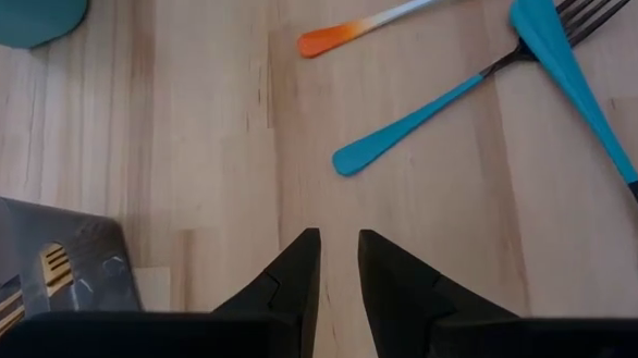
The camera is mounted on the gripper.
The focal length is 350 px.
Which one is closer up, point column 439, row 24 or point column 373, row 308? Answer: point column 373, row 308
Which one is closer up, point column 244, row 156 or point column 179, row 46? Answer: point column 244, row 156
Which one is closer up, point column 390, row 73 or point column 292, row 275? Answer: point column 292, row 275
